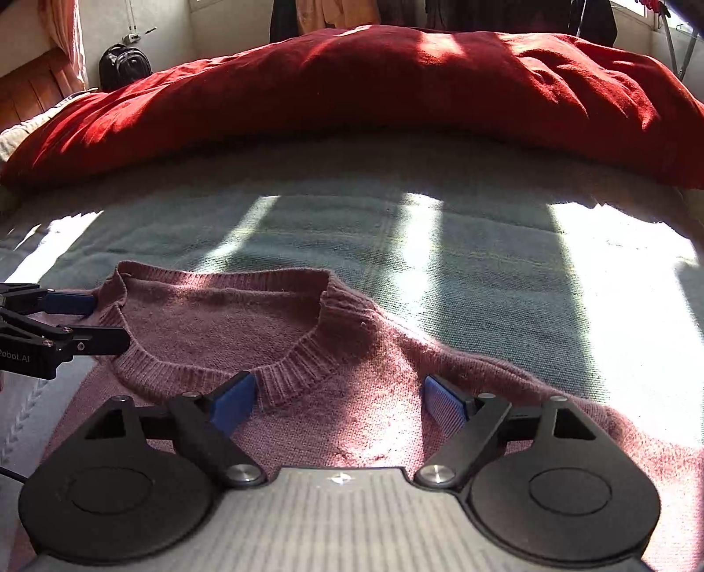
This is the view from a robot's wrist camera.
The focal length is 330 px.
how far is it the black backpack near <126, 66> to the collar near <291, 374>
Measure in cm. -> 192.3
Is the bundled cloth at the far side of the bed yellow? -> No, the bundled cloth at the far side of the bed is red.
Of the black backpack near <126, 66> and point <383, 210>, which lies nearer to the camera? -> point <383, 210>
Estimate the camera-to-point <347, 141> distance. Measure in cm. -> 35.7
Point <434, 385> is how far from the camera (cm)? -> 12.6
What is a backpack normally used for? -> It is normally used for carrying belongings on one's back.
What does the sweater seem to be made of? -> It seems to be made of a knitted yarn, such as wool or a similar fiber.
